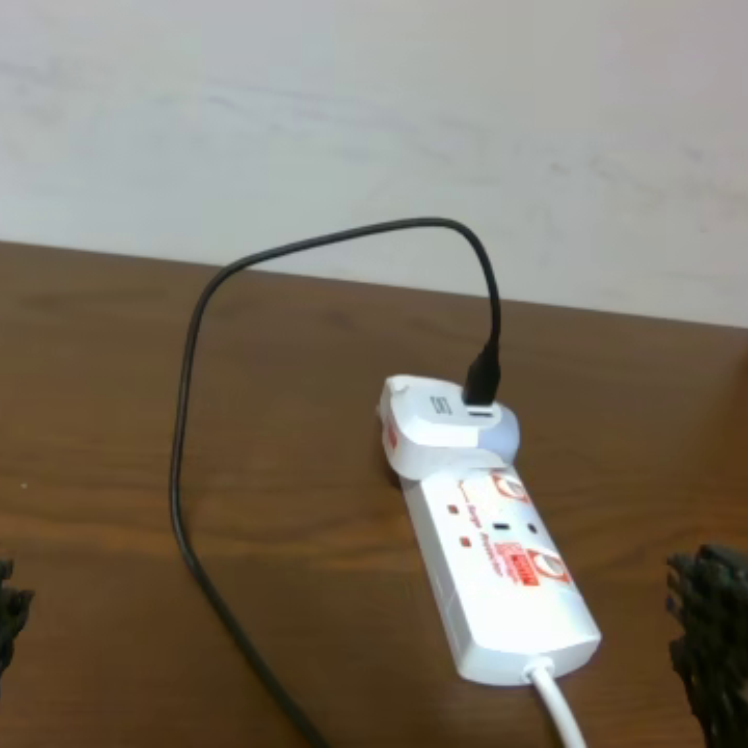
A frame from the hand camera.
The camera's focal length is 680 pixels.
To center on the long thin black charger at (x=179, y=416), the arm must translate left.
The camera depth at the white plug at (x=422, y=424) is 0.344 m.
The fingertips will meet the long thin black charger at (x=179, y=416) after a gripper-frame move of 0.086 m to the left, 0.112 m down and 0.266 m forward.
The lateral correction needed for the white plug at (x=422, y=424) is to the right.
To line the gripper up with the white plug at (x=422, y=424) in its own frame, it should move 0.047 m to the right and 0.097 m down.
